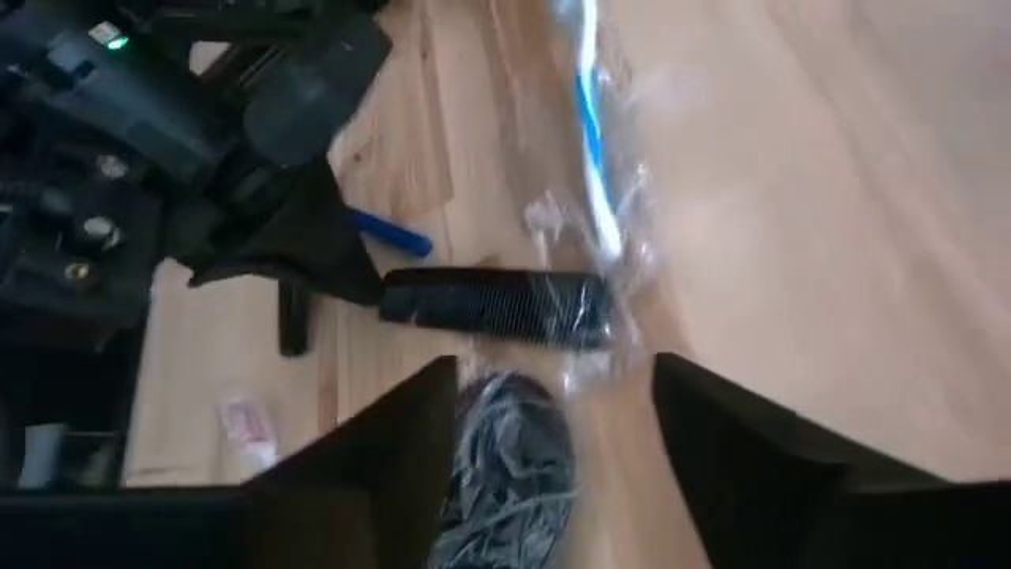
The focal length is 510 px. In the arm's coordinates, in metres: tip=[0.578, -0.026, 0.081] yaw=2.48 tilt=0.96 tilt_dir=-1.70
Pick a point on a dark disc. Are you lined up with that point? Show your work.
Dark disc: at (506, 459)
Where the gripper would land if lowered straight down: (684, 419)
Offset right in the image: about -0.052 m
Offset up in the image: about -0.011 m
Image right, in the arm's axes = (cos(yaw), sin(yaw)) = (cos(2.48), sin(2.48)) = (-0.789, 0.614)
Image up, in the arm's axes = (-sin(yaw), cos(yaw)) = (-0.614, -0.789)
Move = offset right * image right + offset up * image up = -0.052 * (-0.789, 0.614) + (-0.011) * (-0.614, -0.789) = (0.048, -0.023) m
New position = tip + move = (0.578, -0.026) + (0.048, -0.023) = (0.626, -0.049) m
Length of the move = sqrt(0.048^2 + (-0.023)^2) = 0.053 m
Lined up (within 0.02 m)? 0.053 >= 0.02, so no
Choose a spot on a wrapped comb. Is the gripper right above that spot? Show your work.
Wrapped comb: at (492, 301)
Where the gripper would land if lowered straight down: (684, 419)
Offset right in the image: about -0.071 m
Offset up in the image: about 0.054 m
Image right, in the arm's axes = (cos(yaw), sin(yaw)) = (cos(2.48), sin(2.48)) = (-0.789, 0.614)
Image up, in the arm's axes = (-sin(yaw), cos(yaw)) = (-0.614, -0.789)
Move = offset right * image right + offset up * image up = -0.071 * (-0.789, 0.614) + 0.054 * (-0.614, -0.789) = (0.023, -0.086) m
New position = tip + move = (0.578, -0.026) + (0.023, -0.086) = (0.601, -0.112) m
Length of the move = sqrt(0.023^2 + (-0.086)^2) = 0.089 m
Lined up (within 0.02 m)? 0.089 >= 0.02, so no
